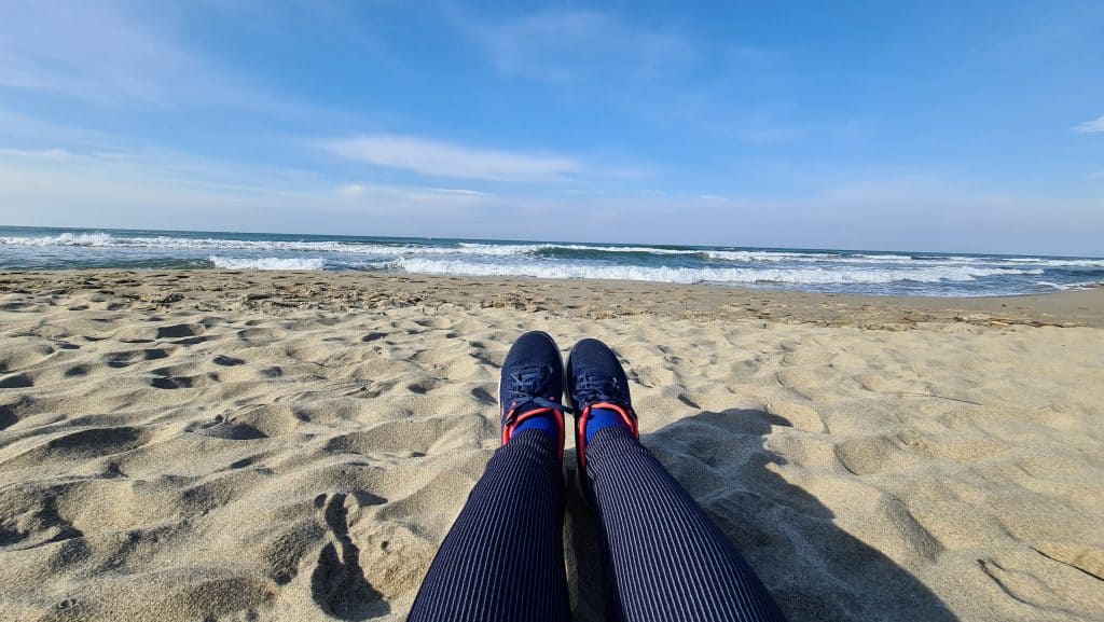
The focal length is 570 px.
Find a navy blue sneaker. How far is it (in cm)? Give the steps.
Pixel: (597, 390)
Edge pixels: (581, 472), (592, 340)
Span in pixels = √((592 − 581)² + (472 − 340)²) = 132 px
Physical span ≈ 21.0 cm
Distance = focal length × physical span / span in pixels = 570 × 21.0 / 132 = 90.7 cm
